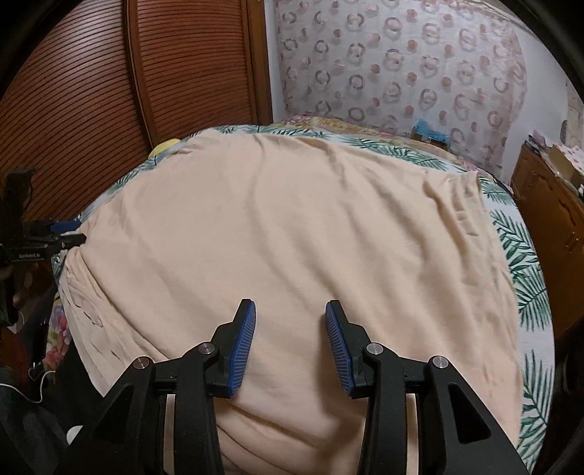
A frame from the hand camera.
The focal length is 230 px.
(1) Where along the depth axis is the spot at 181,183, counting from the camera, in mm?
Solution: 281 mm
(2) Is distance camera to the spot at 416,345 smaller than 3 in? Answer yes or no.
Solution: no
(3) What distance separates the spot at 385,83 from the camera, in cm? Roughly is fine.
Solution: 142 cm
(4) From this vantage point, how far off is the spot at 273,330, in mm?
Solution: 138 mm
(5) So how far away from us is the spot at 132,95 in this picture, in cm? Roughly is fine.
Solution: 60 cm
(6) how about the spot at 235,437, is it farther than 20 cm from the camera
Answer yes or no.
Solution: no
